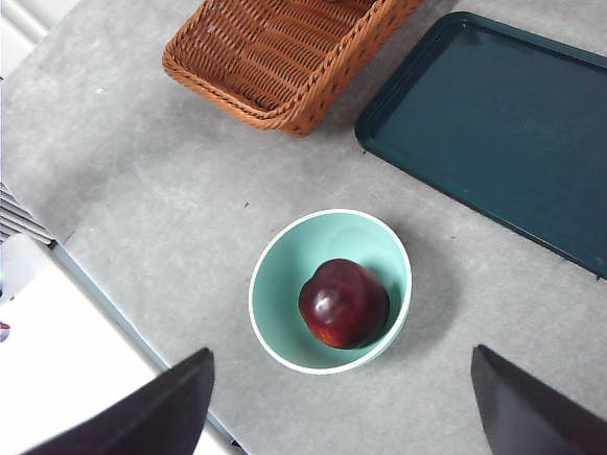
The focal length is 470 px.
Question: From the jaws, how far left or right is the dark tray located at column 539, row 130? Give it in cm. Return JSON. Use signs: + is right.
Answer: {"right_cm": 15.8}

Question: Can you see if the teal bowl located at column 324, row 235 is left of the fingertips? Return JSON.
Answer: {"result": true}

Question: How far ahead along the tool axis is the teal bowl located at column 324, row 235 from the TCP? Give it in cm. Return JSON.
Answer: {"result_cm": 24.7}

Question: How far forward along the gripper's axis does the dark tray located at column 539, row 130 sit relative to the gripper's fingertips? Give it in cm. Return JSON.
Answer: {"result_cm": 28.4}

